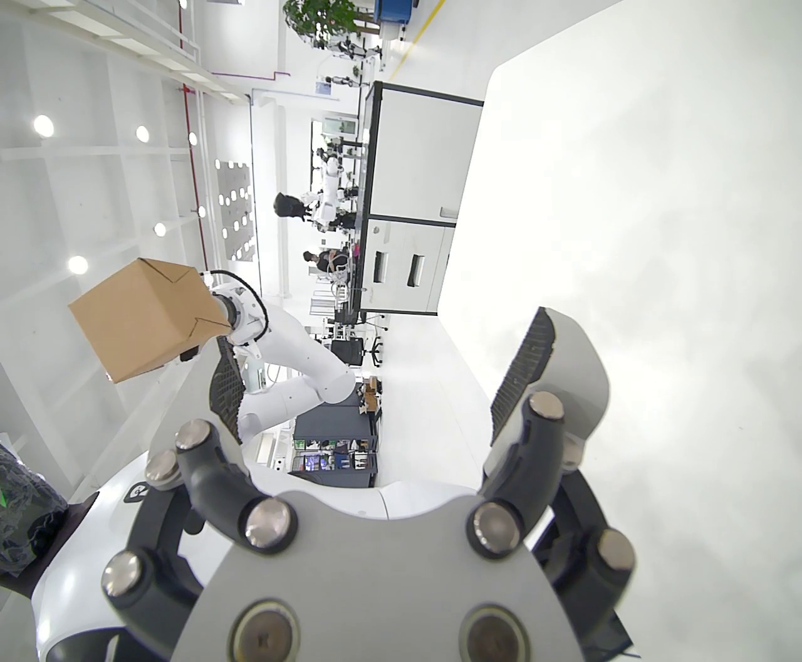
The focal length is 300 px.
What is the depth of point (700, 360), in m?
0.236
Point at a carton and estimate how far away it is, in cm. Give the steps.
Pixel: (145, 317)
Opposite edges: (93, 349), (203, 283)
Span in the image = √((203 − 93)² + (349 − 283)²) = 128 px
Physical span ≈ 11.0 cm
Depth = focal length × physical span / span in the image = 300 × 11.0 / 128 = 25.8 cm
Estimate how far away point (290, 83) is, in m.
6.131
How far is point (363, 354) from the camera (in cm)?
542.6
